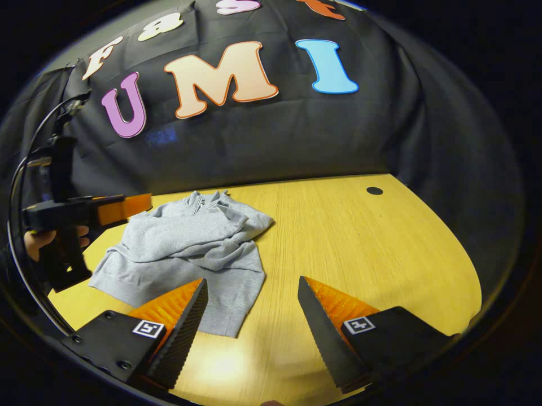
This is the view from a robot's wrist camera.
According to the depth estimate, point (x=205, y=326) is 20.6 centimeters from the camera.
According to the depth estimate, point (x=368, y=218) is 41.4 centimeters from the camera.
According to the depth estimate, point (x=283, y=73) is 47.7 centimeters from the camera.
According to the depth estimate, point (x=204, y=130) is 58.4 centimeters from the camera.
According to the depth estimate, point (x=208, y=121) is 56.6 centimeters from the camera.
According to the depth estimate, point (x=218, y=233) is 37.9 centimeters from the camera.
